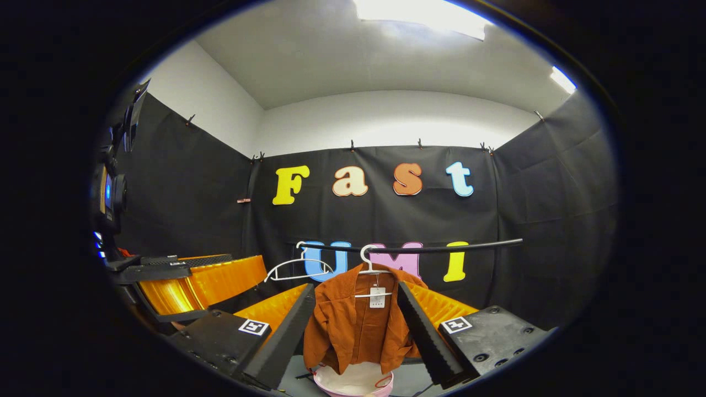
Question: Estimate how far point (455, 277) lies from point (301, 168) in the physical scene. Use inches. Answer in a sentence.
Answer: The distance separating point (301, 168) and point (455, 277) is roughly 54.1 inches.

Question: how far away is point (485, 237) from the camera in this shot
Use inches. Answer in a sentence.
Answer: Point (485, 237) has a depth from the camera of 37.2 inches.

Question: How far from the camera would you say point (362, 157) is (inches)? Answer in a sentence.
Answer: From the lens, point (362, 157) is about 48.0 inches away.

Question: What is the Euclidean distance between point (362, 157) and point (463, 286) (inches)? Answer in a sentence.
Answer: From point (362, 157) to point (463, 286) it is 49.4 inches.

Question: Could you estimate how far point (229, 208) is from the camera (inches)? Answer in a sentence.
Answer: In this image, the depth of point (229, 208) is roughly 40.1 inches.

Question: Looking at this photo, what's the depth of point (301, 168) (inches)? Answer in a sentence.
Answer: In camera coordinates, point (301, 168) has a depth of 48.4 inches.

